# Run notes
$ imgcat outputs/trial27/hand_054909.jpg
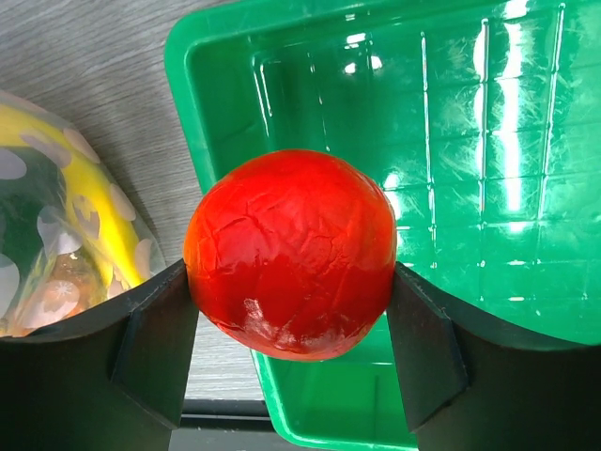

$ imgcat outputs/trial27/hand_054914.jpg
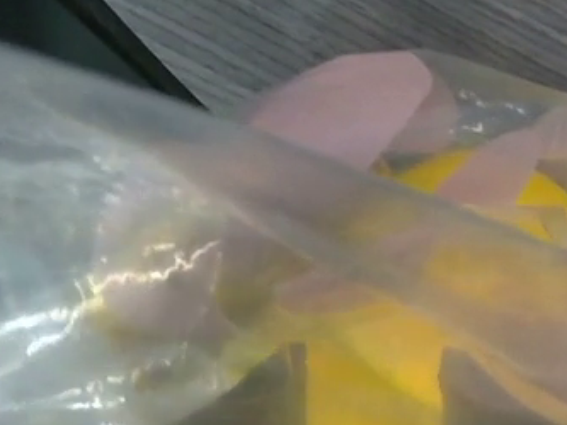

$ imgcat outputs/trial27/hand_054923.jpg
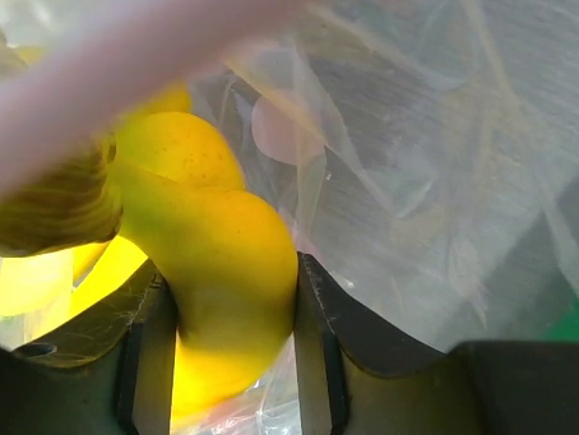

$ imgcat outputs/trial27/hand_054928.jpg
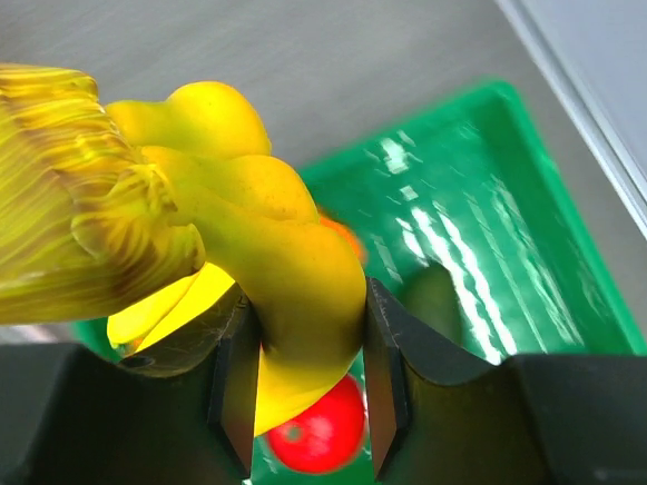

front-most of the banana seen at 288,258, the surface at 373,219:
The banana seen at 288,258.
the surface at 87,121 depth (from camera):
8.2 centimeters.
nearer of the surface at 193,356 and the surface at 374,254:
The surface at 193,356.
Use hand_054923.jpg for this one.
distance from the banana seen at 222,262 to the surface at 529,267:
16.4 centimeters.
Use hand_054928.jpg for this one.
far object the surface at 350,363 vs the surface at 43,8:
The surface at 43,8.
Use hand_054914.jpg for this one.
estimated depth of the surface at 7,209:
13.5 centimeters.
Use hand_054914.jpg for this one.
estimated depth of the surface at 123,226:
14.6 centimeters.
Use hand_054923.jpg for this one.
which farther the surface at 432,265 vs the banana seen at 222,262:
The surface at 432,265.
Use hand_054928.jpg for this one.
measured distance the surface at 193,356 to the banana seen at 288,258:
3.7 centimeters.
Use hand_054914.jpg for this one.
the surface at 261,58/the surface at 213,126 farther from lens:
The surface at 261,58.
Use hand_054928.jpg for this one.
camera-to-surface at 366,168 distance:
36.4 centimeters.
